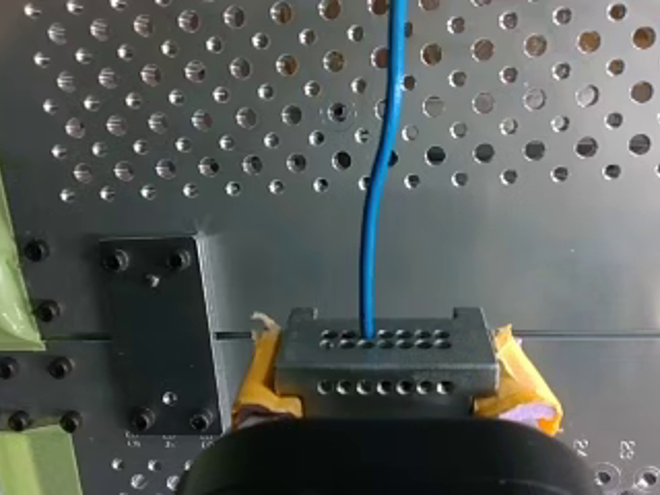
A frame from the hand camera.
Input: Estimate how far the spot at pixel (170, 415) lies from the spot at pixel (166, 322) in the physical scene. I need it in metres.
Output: It comes to 0.048 metres.
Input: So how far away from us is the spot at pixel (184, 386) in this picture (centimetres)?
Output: Its depth is about 30.5 centimetres.
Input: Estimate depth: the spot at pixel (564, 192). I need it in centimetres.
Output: It's 25.0 centimetres away.
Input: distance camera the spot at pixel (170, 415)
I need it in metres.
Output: Around 0.310 metres.
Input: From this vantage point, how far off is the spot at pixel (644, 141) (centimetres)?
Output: About 24.1 centimetres from the camera.
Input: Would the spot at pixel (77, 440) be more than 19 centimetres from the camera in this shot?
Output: yes
